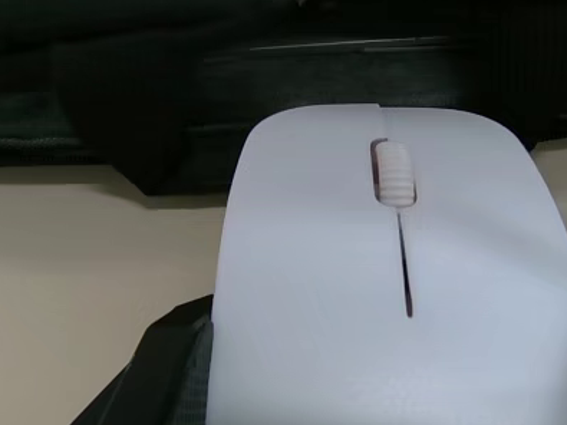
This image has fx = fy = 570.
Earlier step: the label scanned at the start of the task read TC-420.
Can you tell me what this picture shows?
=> A white computer mouse with a ribbed scroll wheel is seen close up, with dark black material behind it and a pale beige surface below.
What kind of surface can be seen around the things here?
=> It is a plain, pale beige surface.
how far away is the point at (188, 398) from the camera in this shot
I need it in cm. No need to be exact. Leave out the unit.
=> 7
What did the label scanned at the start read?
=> It read TC-420.
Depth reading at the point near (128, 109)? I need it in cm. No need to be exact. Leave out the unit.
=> 17
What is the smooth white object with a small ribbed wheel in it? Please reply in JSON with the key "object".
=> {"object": "computer mouse"}
